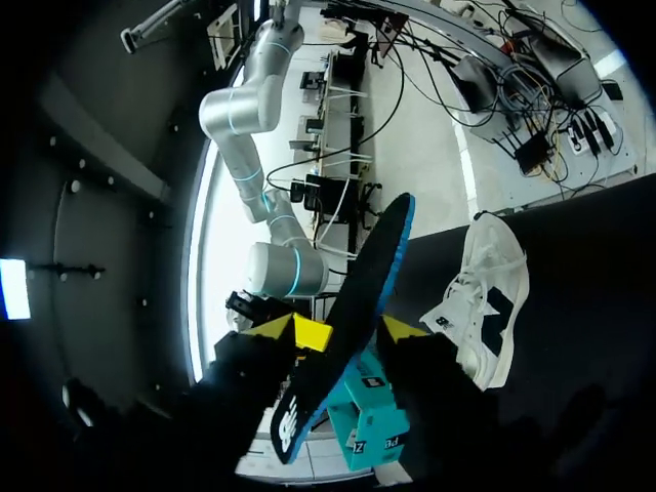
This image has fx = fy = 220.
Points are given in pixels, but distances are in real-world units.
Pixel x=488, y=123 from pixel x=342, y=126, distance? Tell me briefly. I'd say 3.50 meters.
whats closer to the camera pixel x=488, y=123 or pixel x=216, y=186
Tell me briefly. That's pixel x=488, y=123.
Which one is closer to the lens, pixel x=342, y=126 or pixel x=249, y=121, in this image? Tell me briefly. Pixel x=249, y=121 is closer to the camera.
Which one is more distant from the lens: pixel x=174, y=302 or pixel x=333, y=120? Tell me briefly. Pixel x=333, y=120 is the more distant one.
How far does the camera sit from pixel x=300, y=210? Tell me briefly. Pixel x=300, y=210 sits about 3.26 meters away.
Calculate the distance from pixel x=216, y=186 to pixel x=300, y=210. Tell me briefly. 1.47 meters
